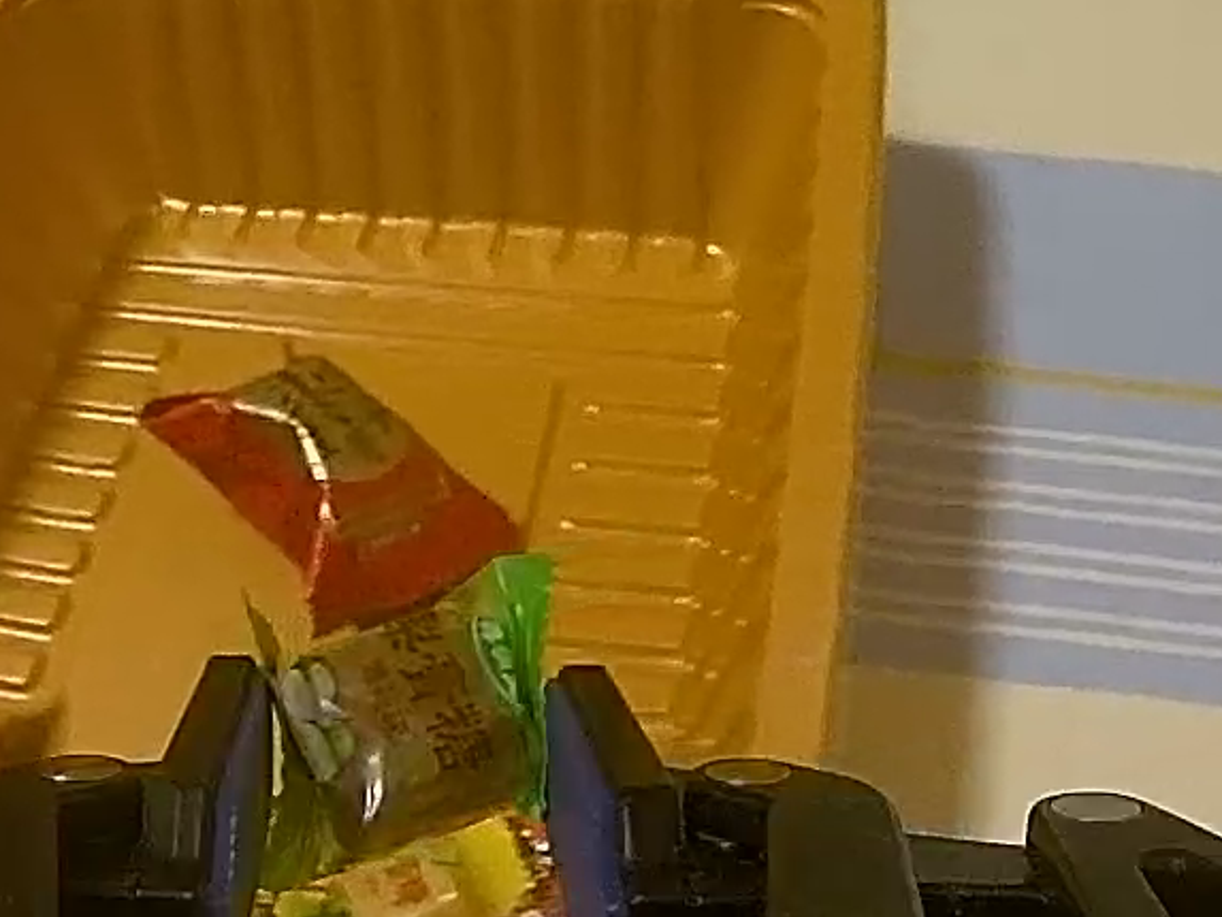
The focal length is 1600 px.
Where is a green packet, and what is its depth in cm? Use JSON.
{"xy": [414, 715], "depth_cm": 14.0}
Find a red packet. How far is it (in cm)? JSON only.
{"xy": [297, 446], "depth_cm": 30.5}
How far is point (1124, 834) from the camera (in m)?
0.084
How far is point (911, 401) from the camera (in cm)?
32.6
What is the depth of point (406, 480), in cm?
30.6
